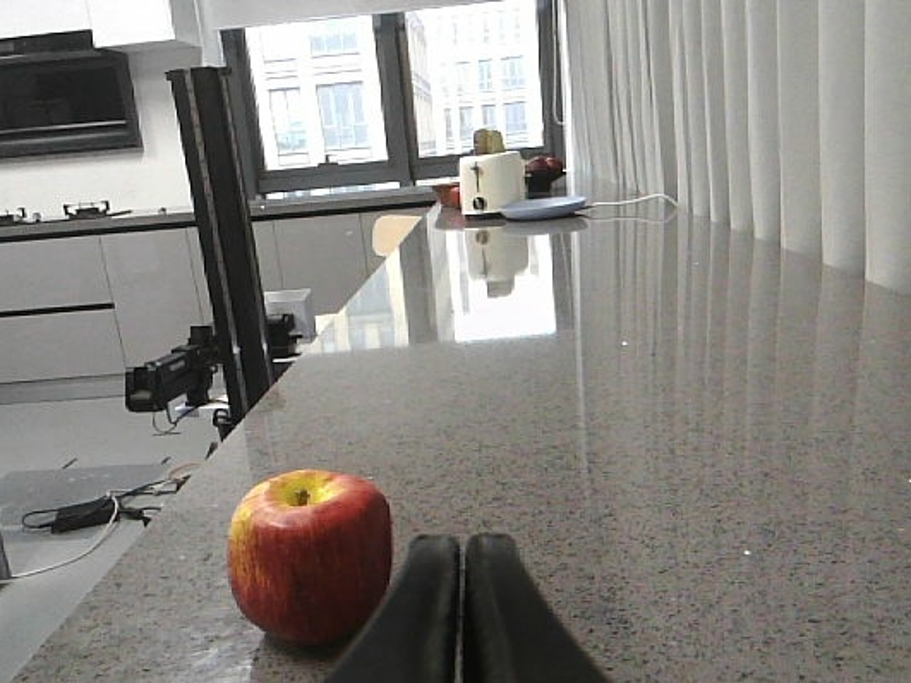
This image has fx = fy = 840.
Prompt: Tell me how far into the scene the toaster at (493, 179) sits, measured from the camera. Measure in centimeters. Just the number.
Response: 226

Prompt: What is the depth value of the plate at (542, 206) (centimeters)? Just the number.
Response: 215

Prompt: In terms of depth, which comes first from the camera: the countertop at (687, 513) or the apple at (313, 553)?
Response: apple

Prompt: To grasp the apple at (313, 553), what opening width is needed (centimeters)? Just the number.
Response: 7

Prompt: So how far is the apple at (313, 553) from the toaster at (493, 179) (centimeters)? Just the number.
Response: 202

